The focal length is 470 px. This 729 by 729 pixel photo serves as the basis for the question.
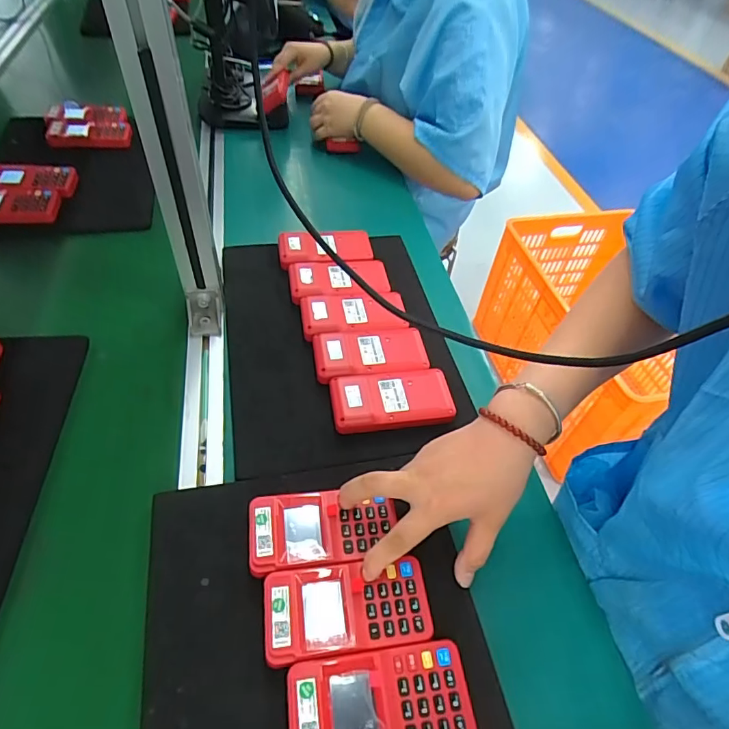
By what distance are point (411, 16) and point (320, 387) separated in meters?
0.56

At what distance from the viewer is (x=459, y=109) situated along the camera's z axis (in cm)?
66.8

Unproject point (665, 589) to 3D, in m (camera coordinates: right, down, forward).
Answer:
(0.189, 0.141, 0.297)

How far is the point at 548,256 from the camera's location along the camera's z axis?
4.688 ft

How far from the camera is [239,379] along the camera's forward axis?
0.51 meters

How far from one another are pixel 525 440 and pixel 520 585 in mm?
142

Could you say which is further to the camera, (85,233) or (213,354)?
(85,233)

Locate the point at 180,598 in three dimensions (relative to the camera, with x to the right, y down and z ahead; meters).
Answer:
(-0.141, 0.179, 0.362)

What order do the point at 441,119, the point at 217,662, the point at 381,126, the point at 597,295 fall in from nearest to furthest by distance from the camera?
1. the point at 217,662
2. the point at 597,295
3. the point at 441,119
4. the point at 381,126

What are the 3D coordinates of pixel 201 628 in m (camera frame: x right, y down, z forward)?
(-0.122, 0.197, 0.352)

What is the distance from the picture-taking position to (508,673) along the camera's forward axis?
359mm

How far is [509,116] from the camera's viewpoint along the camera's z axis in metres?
0.73

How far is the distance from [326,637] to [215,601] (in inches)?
3.65

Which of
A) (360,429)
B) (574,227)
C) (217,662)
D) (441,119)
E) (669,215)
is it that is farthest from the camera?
(574,227)

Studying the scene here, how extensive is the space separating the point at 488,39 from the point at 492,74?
41mm

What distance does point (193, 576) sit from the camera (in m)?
0.37

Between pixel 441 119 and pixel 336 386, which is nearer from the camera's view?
pixel 336 386

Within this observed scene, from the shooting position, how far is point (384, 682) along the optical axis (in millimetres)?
326

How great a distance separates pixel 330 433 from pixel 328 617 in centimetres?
16.9

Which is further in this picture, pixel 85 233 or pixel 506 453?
pixel 85 233

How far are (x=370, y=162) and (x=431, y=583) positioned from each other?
0.69 m

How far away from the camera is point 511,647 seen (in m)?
0.37

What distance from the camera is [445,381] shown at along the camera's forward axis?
50.2 cm
